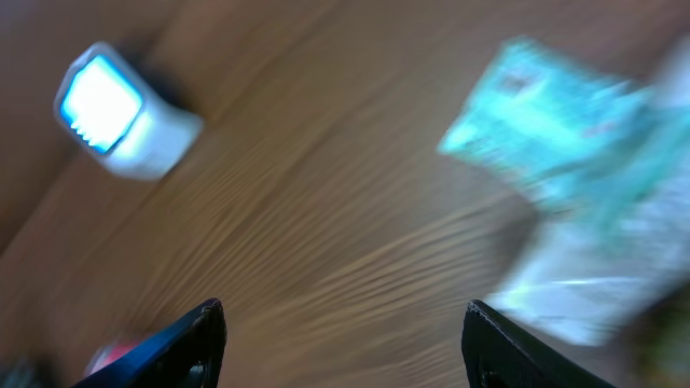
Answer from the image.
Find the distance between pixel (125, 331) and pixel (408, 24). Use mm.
548 millimeters.
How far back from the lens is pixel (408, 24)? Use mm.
288 millimeters.
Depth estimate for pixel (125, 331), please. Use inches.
19.9 inches.
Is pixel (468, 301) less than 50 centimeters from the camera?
Yes.
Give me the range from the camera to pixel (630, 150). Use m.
0.198 meters.
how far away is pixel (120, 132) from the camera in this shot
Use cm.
38.2 centimeters.
